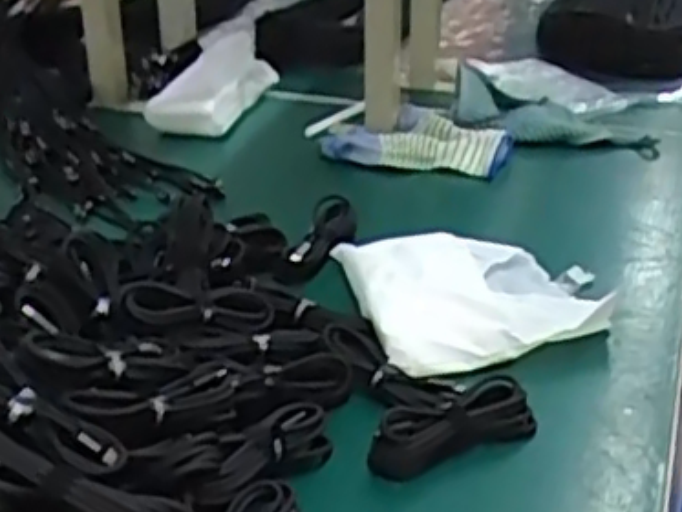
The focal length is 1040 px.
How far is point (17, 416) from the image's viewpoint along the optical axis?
1.714ft

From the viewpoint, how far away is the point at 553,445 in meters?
0.649

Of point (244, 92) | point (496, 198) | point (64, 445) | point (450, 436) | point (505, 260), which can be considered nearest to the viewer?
point (64, 445)

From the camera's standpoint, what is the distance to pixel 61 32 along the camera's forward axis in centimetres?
121.7

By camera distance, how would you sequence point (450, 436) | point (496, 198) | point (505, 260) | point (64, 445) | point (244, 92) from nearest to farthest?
point (64, 445), point (450, 436), point (505, 260), point (496, 198), point (244, 92)

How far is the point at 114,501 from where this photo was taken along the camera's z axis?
0.485m

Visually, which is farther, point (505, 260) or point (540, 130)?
point (540, 130)

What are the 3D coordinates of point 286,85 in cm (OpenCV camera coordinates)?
(-6.3, -19.8, 120.6)

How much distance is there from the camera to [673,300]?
83.8 centimetres

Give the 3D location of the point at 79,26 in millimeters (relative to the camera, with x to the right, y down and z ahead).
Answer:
(-296, -260, 1191)

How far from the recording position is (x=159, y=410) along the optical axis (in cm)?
58.1

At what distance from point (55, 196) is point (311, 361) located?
1.340 feet

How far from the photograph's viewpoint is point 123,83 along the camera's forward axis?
118.2 cm

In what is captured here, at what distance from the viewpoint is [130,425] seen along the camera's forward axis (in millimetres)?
564

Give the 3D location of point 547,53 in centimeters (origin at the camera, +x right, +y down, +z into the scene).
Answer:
(25.0, -24.5, 125.0)

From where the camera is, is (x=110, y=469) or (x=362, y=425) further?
(x=362, y=425)

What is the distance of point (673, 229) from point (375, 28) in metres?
0.368

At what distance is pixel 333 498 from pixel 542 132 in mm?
592

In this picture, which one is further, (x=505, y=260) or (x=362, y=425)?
(x=505, y=260)

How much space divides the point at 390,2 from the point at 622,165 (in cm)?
29.8

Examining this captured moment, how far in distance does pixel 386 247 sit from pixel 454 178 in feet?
0.731

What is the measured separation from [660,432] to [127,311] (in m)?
0.343

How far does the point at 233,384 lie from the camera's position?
636mm
